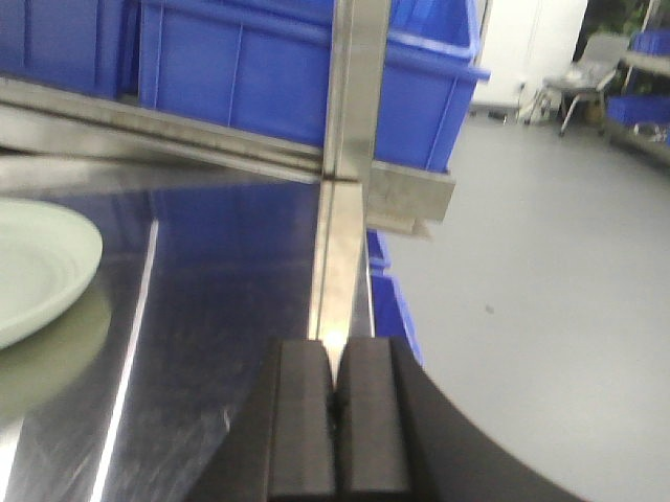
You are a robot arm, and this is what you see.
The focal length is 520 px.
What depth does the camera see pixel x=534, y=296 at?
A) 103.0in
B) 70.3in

B

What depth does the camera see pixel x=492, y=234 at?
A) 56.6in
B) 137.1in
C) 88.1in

C

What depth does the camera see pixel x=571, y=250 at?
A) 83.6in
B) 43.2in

A

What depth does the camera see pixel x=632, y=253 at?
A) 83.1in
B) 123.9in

A

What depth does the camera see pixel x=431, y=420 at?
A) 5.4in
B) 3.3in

B

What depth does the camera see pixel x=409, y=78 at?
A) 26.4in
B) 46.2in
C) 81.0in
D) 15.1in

A

